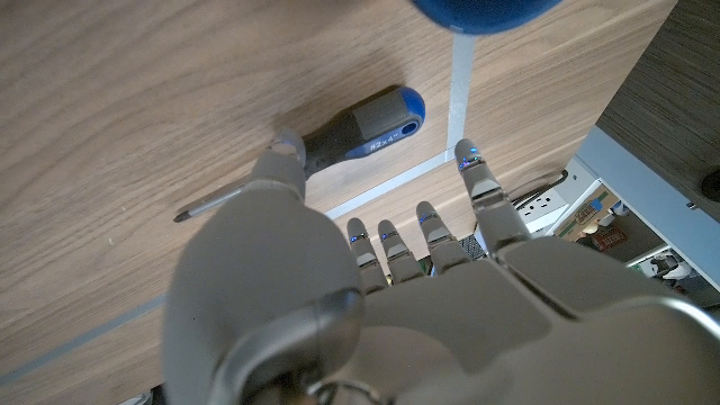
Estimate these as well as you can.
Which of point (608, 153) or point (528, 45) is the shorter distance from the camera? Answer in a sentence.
Checking point (608, 153) against point (528, 45), the one with less depth is point (528, 45).
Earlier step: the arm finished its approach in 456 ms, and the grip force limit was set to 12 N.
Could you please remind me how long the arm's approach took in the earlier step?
It took 456 ms.
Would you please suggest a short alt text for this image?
A robot hand beside a screwdriver on a wood-grain tabletop.
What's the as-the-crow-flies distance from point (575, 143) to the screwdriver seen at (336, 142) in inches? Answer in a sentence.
Measured in 3D, the distance from point (575, 143) to the screwdriver seen at (336, 142) is 15.2 inches.
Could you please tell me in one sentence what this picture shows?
A robotic hand reaches over a wooden surface marked with strips of tape, where a screwdriver with a blue and dark grey handle is lying.
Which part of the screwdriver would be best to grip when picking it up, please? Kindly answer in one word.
Handle
